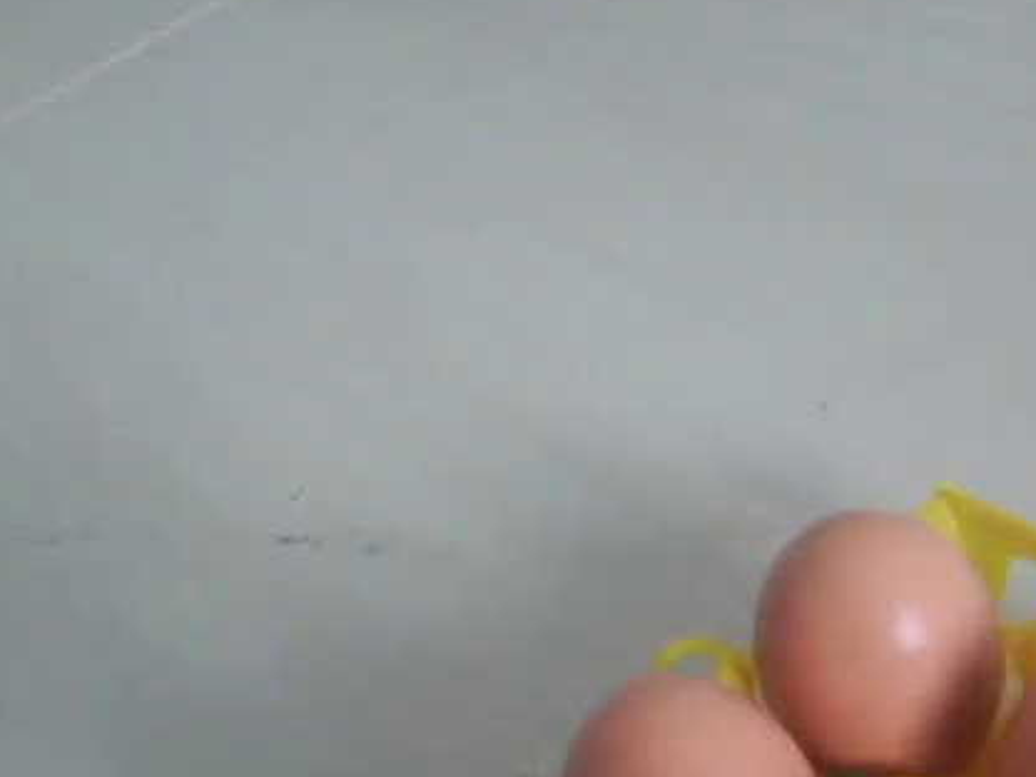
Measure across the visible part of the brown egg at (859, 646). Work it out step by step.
True span ≈ 4.0 cm
Opposite edges: (755, 646), (1002, 646)
Span in the image = 1002 − 755 = 247 px
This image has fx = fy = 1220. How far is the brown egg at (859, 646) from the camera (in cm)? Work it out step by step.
Depth = focal length × true span / span in the image = 1220 × 4.0 / 247 = 19.8 cm
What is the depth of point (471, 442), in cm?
35.9
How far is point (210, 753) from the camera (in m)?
0.300
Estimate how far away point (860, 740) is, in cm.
20.2
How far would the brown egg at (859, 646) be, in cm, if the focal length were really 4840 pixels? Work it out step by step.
Depth = focal length × true span / span in the image = 4840 × 4.0 / 247 = 78.4 cm
